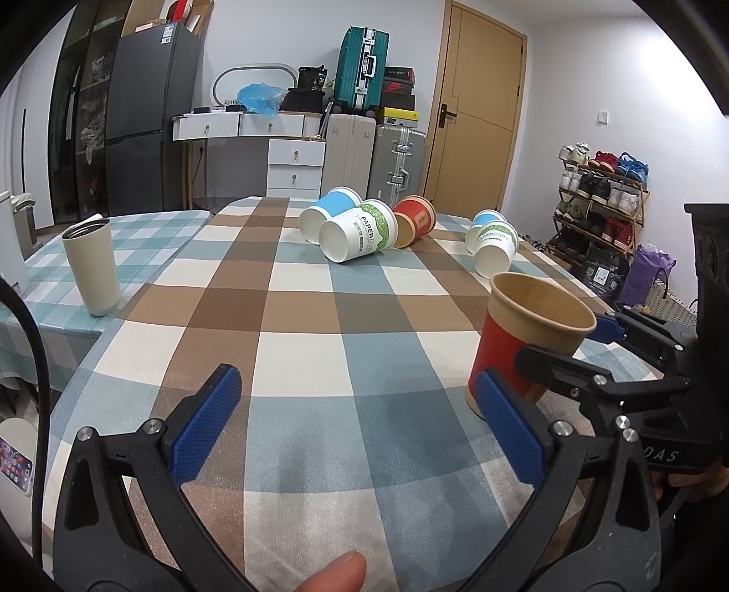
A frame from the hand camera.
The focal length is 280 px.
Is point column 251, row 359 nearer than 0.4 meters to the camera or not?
yes
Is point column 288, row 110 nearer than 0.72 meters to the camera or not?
no
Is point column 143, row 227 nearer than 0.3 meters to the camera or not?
no
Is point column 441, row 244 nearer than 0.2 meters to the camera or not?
no
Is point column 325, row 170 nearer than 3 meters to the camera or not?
yes
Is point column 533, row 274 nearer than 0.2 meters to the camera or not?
no
